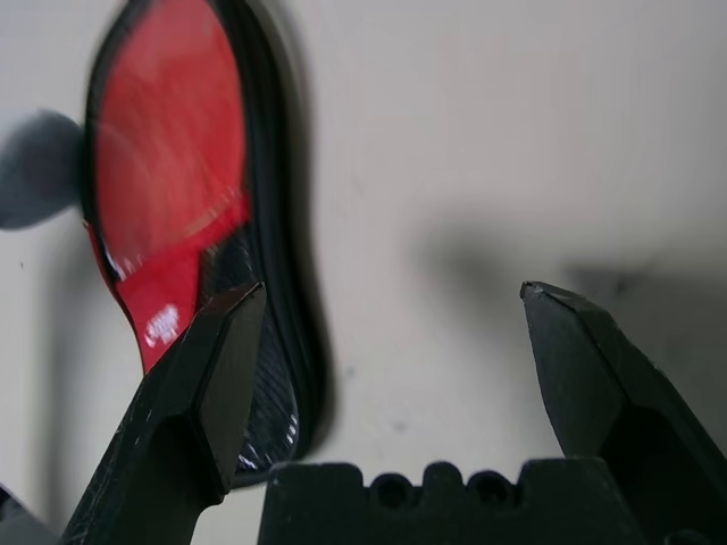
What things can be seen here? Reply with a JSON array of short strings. ["red and black zippered case", "grey rounded object", "black gripper", "pale surface"]
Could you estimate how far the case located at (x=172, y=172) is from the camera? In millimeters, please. about 239 mm
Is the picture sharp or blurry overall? Somewhat blurry
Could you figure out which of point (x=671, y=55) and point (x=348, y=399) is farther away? point (x=348, y=399)
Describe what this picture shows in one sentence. A black gripper with its jaws open is over a pale surface, with a red and black case on the left and a grey rounded object beside it.
